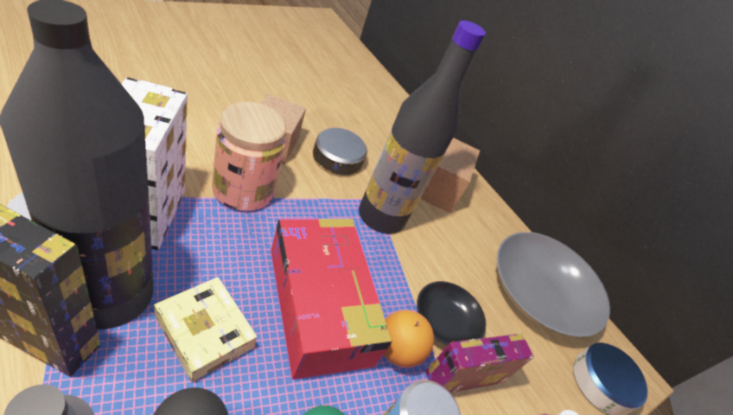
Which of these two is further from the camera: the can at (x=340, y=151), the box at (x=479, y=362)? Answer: the can
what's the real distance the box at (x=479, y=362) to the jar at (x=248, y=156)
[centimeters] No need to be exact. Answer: 35 cm
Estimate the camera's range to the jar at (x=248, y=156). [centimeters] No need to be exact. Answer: 54 cm
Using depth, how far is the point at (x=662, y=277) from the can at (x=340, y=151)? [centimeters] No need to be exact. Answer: 55 cm
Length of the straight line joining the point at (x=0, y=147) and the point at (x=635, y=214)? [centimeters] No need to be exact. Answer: 92 cm
